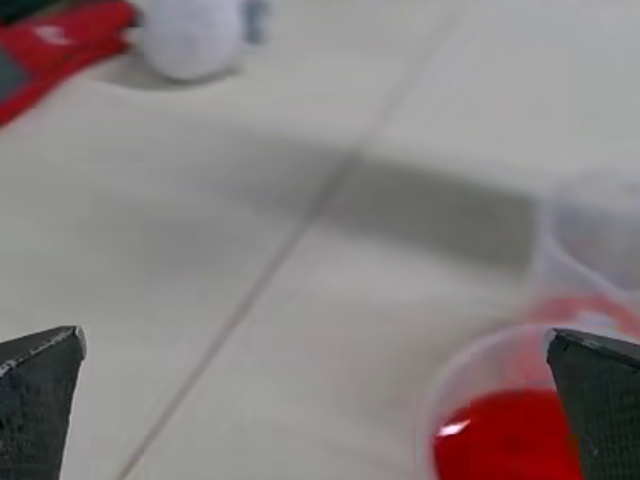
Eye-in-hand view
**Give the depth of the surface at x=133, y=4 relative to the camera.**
Close to 58.6cm.

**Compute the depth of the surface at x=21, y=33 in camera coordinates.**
The camera is 55.6cm from the surface at x=21, y=33.

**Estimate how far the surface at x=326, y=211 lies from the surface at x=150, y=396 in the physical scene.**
Somewhere around 16.0cm.

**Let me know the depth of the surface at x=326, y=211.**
Estimated at 41.1cm.

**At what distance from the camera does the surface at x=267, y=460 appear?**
Maybe 28.8cm.

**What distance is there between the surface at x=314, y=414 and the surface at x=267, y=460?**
Roughly 3.2cm.

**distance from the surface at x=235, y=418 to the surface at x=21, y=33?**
Roughly 41.9cm.

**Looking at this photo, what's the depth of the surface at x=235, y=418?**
30.5cm.

